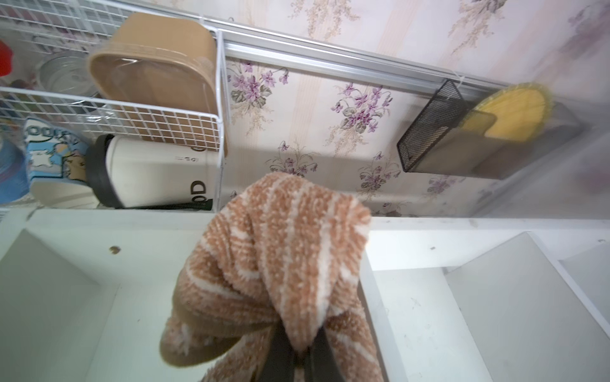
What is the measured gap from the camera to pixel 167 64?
20.3 centimetres

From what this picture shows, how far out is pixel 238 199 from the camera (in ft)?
0.297

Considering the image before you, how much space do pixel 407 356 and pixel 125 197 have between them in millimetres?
336

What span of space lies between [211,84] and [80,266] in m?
0.173

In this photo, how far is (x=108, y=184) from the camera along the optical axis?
22.6 cm

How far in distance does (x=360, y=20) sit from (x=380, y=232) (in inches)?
11.92

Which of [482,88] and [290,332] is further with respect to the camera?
[482,88]

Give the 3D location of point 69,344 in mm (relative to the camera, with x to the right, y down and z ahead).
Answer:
(-143, 90, 131)

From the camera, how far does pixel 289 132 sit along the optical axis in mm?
438

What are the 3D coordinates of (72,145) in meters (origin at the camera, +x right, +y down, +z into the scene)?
(-0.248, -0.044, 0.230)

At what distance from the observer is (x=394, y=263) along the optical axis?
0.225 m

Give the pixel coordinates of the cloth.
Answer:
(277, 264)

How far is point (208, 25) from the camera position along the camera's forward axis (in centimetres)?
26.8

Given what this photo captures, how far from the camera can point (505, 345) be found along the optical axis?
0.221 metres

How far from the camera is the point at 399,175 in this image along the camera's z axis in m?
0.573

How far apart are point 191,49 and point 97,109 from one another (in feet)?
0.407

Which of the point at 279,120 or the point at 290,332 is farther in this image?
the point at 279,120

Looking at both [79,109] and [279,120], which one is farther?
[279,120]
